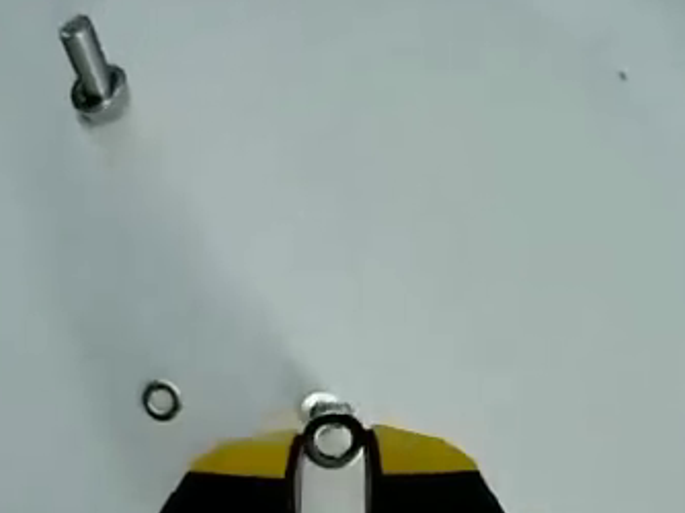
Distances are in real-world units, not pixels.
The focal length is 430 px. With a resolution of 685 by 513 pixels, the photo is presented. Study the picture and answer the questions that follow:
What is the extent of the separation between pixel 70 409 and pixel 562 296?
27.5 cm

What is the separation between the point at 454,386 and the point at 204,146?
0.186 metres

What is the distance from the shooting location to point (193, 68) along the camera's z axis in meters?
0.247

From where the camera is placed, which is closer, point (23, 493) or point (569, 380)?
point (23, 493)

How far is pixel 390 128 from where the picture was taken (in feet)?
0.830

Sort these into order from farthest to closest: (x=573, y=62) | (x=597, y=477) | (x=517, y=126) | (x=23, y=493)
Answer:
1. (x=573, y=62)
2. (x=517, y=126)
3. (x=597, y=477)
4. (x=23, y=493)

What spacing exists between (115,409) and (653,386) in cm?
31.8

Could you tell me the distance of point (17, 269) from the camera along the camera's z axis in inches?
7.40

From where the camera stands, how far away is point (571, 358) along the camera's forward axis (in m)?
0.223

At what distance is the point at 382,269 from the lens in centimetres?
22.2

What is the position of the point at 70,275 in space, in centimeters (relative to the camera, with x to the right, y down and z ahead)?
(-14.0, 1.2, 19.3)

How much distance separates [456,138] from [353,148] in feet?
0.223

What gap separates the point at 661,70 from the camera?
13.95 inches

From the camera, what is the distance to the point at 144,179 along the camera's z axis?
0.713 feet

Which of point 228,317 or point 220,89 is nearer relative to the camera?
point 228,317

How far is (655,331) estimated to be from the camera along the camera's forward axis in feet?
0.786

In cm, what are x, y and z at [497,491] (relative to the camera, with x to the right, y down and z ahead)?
(8.2, 12.2, 19.2)

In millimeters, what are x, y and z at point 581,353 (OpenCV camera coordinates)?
(142, 58, 225)

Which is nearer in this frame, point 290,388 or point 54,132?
point 290,388

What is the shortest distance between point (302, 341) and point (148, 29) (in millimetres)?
238

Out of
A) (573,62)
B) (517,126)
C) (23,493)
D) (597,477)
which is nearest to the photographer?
(23,493)

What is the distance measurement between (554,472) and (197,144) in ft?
0.897

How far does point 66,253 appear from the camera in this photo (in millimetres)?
196
